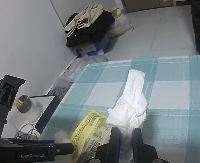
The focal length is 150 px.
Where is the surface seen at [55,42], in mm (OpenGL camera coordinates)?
(-405, 342, -1273)

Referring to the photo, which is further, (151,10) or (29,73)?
(151,10)

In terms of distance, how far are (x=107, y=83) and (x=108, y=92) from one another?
3.5cm

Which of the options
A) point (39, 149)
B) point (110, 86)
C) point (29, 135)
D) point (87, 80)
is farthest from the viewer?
point (29, 135)

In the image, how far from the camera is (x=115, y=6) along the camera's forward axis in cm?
228.9

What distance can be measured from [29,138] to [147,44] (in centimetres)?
118.4

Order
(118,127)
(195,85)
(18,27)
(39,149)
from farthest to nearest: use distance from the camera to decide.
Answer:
(18,27) → (195,85) → (39,149) → (118,127)

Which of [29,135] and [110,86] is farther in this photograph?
[29,135]

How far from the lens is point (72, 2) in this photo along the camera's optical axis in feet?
4.753

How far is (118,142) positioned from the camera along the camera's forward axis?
0.327 feet

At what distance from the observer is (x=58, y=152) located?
18.1cm

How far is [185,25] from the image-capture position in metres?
1.305

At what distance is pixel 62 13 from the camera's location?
1334 mm

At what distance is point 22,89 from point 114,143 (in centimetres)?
108.0

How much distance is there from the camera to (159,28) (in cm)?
144.4

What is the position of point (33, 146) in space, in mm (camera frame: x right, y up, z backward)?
(-78, -70, -148)

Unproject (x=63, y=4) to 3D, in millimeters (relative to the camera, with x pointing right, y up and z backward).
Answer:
(-391, 761, -1339)

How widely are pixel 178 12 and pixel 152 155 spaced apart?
2057mm

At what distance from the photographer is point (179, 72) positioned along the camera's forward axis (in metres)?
0.275

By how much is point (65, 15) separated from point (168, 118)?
143.7cm

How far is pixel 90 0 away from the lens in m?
1.712

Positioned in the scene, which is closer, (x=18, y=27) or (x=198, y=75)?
(x=198, y=75)
